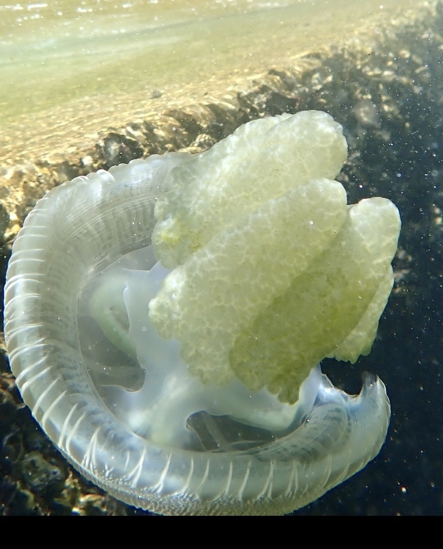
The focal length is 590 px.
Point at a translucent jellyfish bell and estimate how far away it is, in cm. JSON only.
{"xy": [166, 379], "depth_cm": 34.5}
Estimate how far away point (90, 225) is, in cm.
37.3
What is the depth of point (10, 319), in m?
0.321
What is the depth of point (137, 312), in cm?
35.6
